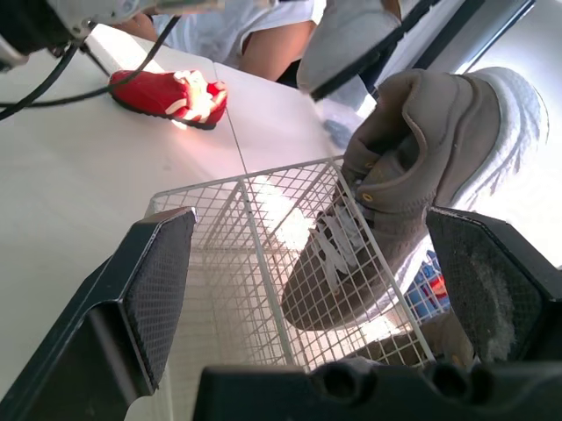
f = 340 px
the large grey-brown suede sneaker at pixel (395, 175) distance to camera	25 centimetres
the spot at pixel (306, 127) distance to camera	70 centimetres
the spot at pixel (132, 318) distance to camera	6 centimetres
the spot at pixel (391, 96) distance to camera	23 centimetres
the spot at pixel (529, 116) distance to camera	22 centimetres
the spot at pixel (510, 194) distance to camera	26 centimetres
